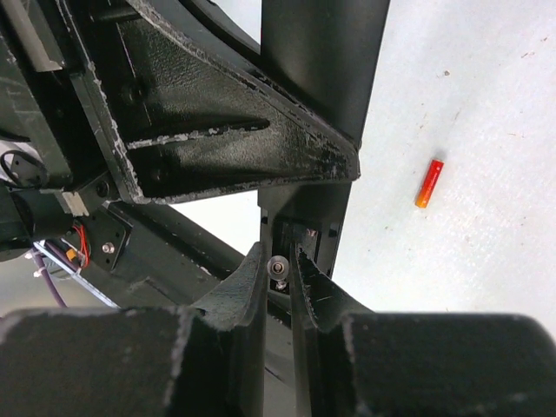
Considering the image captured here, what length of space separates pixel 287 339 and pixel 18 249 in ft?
0.978

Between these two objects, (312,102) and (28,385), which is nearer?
(28,385)

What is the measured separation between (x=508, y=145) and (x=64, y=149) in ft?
1.029

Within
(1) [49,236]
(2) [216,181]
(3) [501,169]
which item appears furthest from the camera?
(1) [49,236]

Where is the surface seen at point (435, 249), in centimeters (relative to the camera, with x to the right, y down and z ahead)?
(14.2, 3.6, 31.2)

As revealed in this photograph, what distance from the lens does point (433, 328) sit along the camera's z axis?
0.033 meters

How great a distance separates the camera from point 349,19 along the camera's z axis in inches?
4.02

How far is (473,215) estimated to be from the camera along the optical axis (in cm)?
29.8

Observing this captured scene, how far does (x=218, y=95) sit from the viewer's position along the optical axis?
117 mm

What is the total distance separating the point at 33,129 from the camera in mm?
109

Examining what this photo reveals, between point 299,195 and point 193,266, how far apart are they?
28.8 cm

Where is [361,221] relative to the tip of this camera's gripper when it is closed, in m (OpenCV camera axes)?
(0.079, -0.006, 0.180)

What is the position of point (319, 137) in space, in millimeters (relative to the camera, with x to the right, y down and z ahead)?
(13, -25, 117)

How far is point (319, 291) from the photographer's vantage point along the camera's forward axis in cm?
9.0

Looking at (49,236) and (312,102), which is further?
(49,236)

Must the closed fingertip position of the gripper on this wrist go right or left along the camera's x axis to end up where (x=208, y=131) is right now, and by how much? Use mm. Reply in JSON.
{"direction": "left", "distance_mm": 24}

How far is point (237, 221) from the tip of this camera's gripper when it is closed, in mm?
227

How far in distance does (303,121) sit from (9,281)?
587mm

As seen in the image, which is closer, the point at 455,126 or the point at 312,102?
the point at 312,102

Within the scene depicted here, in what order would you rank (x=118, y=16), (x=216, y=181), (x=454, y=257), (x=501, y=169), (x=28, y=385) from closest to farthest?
1. (x=28, y=385)
2. (x=118, y=16)
3. (x=216, y=181)
4. (x=501, y=169)
5. (x=454, y=257)

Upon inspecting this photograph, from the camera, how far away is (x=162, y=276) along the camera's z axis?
412 mm

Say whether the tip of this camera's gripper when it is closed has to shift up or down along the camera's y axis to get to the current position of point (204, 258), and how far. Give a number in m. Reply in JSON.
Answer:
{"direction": "down", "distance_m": 0.040}

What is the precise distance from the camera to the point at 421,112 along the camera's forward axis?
297 mm

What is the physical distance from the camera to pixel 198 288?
39.9 centimetres

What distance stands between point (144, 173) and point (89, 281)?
1.293 feet

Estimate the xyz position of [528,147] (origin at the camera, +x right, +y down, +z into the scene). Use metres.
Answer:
(0.204, -0.052, 0.277)
